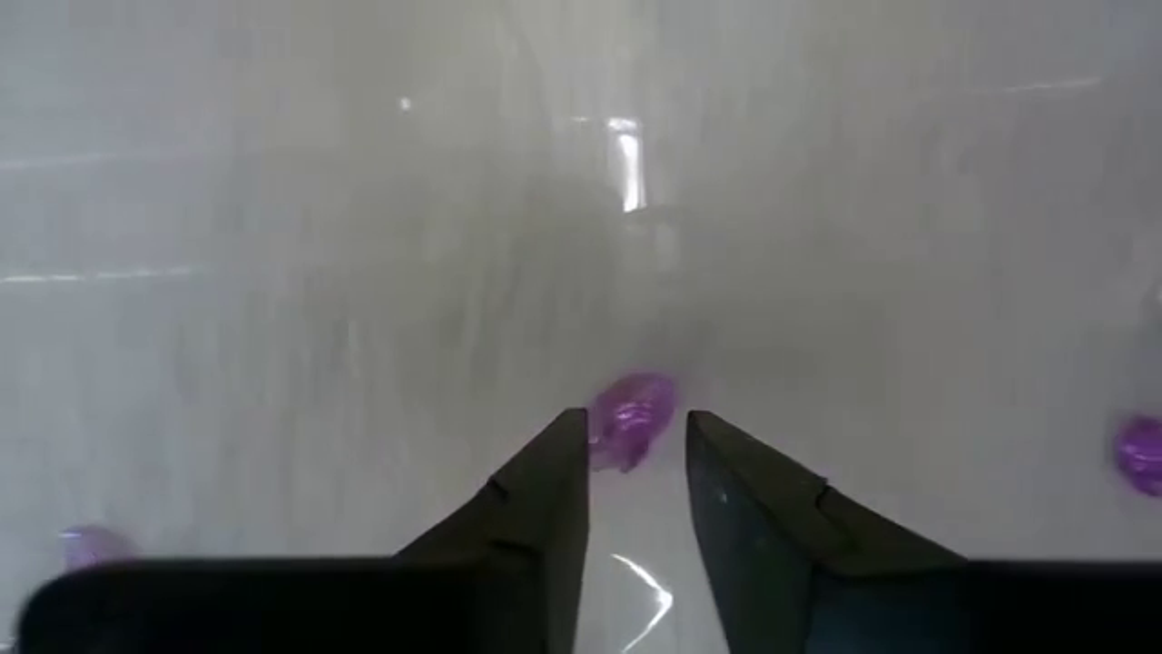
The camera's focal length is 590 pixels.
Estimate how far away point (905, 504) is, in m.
0.130
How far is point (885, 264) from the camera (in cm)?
12.1
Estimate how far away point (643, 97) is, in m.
0.113
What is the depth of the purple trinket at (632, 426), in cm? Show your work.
Physical size ~ 2.0 cm
Edge pixels: (632, 375), (632, 469)
Apparent size = 469 - 375 = 94 px
Depth = focal length * physical size / apparent size = 590 * 2.0 / 94 = 12.6 cm
